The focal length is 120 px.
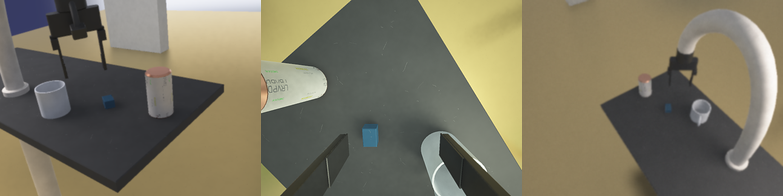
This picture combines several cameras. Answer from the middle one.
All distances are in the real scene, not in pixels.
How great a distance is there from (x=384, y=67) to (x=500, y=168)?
346 millimetres

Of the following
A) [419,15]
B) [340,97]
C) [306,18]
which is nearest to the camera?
[419,15]

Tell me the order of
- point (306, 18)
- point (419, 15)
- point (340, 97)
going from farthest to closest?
point (306, 18) > point (340, 97) > point (419, 15)

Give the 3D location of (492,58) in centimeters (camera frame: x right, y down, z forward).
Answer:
(72.1, -28.1, 82.6)

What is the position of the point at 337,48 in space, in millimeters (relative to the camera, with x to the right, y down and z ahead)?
(-107, -99, 229)

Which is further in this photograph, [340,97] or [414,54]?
[340,97]

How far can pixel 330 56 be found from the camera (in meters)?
0.233

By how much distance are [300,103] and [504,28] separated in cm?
121.0

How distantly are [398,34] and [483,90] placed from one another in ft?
3.082

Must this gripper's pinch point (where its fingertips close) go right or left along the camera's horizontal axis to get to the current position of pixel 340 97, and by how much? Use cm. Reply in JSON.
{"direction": "left", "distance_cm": 11.1}

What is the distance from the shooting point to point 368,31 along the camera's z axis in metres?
0.222

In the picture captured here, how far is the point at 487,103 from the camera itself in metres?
0.885

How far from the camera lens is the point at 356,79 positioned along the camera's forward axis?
239 millimetres

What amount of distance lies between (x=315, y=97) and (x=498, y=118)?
1.207m

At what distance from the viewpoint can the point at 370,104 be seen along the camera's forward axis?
0.813ft

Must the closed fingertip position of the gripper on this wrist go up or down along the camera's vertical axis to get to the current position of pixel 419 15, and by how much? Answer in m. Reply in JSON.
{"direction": "up", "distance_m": 0.199}

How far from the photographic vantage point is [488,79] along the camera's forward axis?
33.55 inches

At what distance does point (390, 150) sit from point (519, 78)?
3.718 feet

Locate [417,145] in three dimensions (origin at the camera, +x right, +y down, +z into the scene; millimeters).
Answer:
(58, 107, 261)

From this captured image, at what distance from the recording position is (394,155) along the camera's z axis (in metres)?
0.267

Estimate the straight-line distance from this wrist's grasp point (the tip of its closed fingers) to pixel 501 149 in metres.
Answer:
0.286

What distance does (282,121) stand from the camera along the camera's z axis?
262 millimetres

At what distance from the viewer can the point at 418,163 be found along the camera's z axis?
0.882ft

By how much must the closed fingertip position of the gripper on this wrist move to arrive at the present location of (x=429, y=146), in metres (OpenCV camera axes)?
(0.072, 0.048, 0.112)

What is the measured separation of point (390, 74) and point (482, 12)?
97.3 cm

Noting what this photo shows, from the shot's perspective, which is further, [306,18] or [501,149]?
[306,18]
